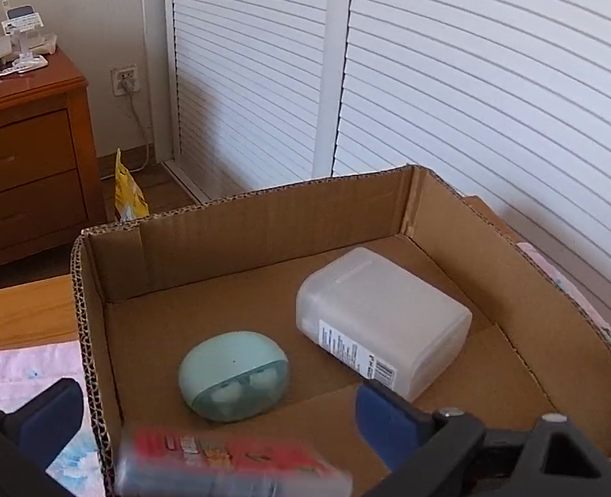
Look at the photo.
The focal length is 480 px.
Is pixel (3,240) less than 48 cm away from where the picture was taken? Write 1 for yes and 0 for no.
0
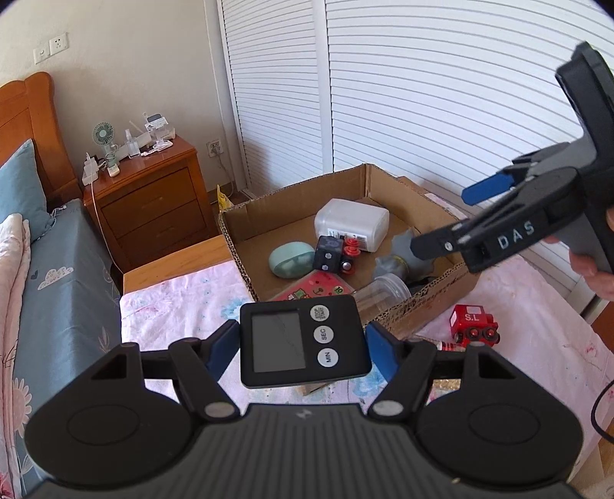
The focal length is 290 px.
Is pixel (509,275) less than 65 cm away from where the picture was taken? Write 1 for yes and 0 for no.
1
